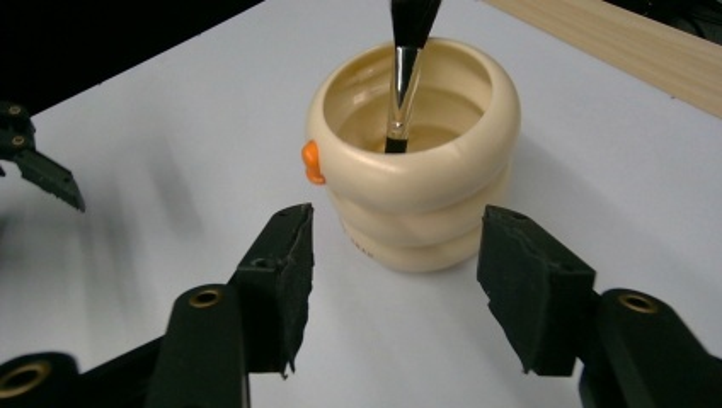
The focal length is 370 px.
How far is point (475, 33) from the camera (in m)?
0.344
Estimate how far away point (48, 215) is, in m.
0.330
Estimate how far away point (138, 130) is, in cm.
36.8
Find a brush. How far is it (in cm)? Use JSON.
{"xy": [423, 19], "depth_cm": 17.4}
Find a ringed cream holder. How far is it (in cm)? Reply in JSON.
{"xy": [409, 198], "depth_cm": 15.4}
